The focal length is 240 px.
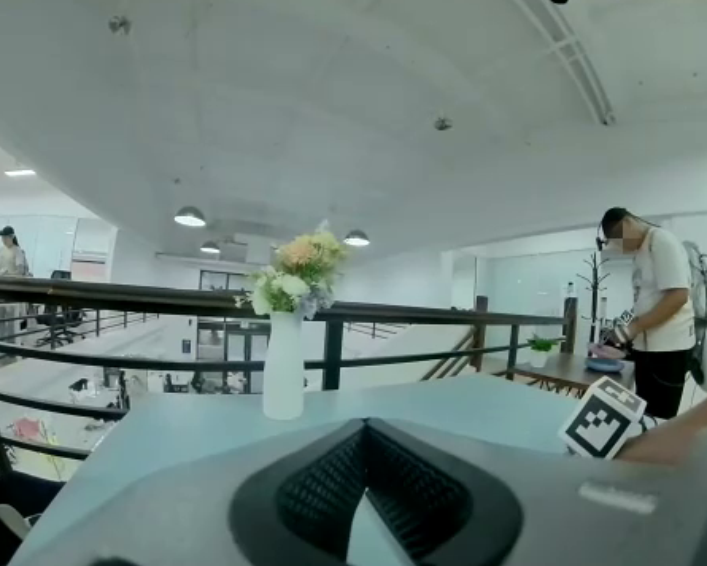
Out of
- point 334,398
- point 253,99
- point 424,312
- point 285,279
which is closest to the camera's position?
point 285,279

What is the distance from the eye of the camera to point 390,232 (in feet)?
16.988

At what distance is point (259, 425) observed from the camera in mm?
429

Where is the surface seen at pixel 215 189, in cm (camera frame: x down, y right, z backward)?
(-191.9, -278.9, -441.5)

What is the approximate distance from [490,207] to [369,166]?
7.055 feet

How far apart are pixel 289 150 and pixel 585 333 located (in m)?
5.047

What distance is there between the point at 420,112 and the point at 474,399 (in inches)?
137.05

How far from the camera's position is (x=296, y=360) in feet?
1.647

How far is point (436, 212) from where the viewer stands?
4.222m

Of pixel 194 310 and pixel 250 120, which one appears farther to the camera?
pixel 250 120

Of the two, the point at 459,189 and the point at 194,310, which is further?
the point at 459,189

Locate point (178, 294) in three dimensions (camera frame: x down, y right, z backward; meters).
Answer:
(0.028, -0.532, -0.645)

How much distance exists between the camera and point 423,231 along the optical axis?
446.8 centimetres

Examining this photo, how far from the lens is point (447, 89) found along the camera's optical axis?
240.1 centimetres

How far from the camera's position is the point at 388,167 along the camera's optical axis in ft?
13.455

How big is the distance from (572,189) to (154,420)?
13.200ft

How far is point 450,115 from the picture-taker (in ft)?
9.135
